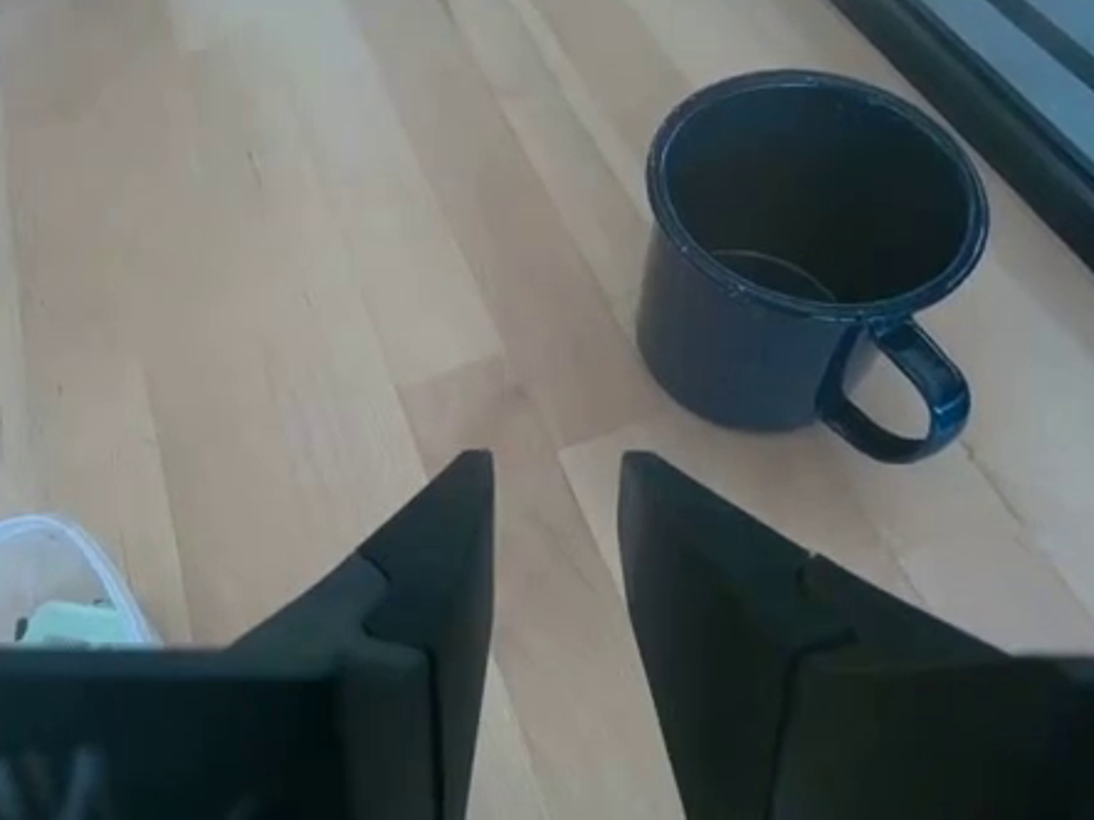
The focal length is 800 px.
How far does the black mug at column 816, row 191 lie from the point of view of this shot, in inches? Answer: Its depth is about 11.8 in.
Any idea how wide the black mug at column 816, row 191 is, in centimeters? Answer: Around 9.1 cm across.
